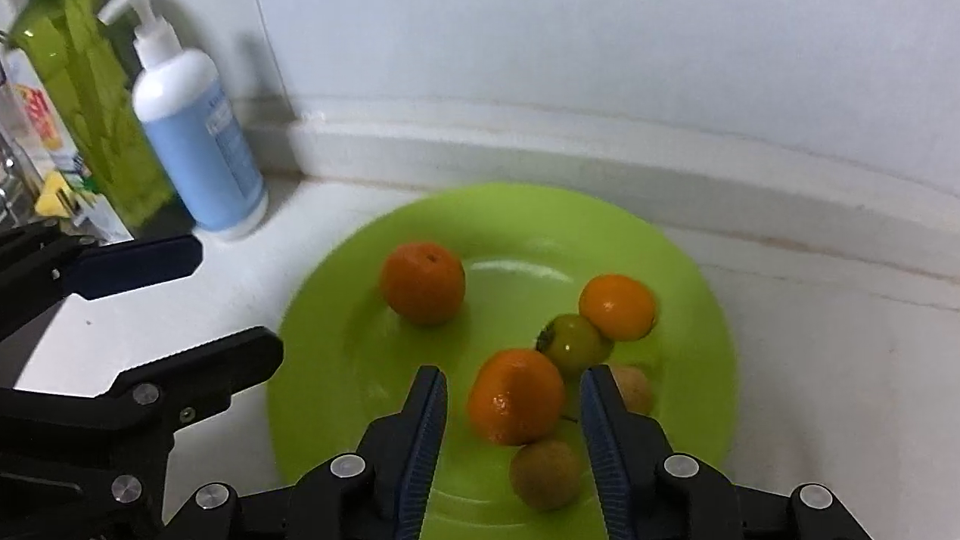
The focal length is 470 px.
Q: Compared with the orange fruit at [420, 276], is the green tomato at [571, 341] on the right or the left in the picture?
[A] left
[B] right
A: [B] right
Q: With fingers that open to 90 millimetres, is the orange fruit at [420, 276] too wide for the gripper to close around it?
[A] No
[B] Yes
A: [A] No
Q: Image-space vertical direction needed to move the green tomato at [571, 341] onto the lime green plate at [529, 246]: up or down?
[A] up
[B] down
A: [A] up
Q: In camera-relative terms, what left/right, up/down and forward/back movement carries the lime green plate at [529, 246] to the position of the orange fruit at [420, 276]?
[A] left by 52 millimetres, down by 14 millimetres, back by 45 millimetres
[B] right by 52 millimetres, down by 14 millimetres, back by 45 millimetres
A: [A] left by 52 millimetres, down by 14 millimetres, back by 45 millimetres
